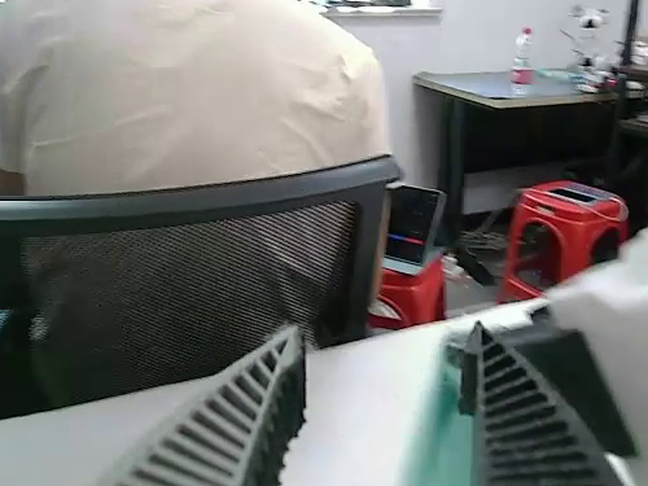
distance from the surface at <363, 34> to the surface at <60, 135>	79 inches
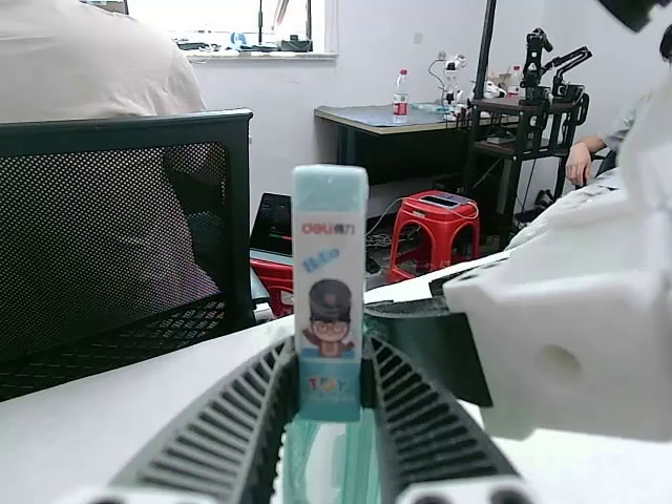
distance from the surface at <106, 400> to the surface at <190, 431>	14 inches
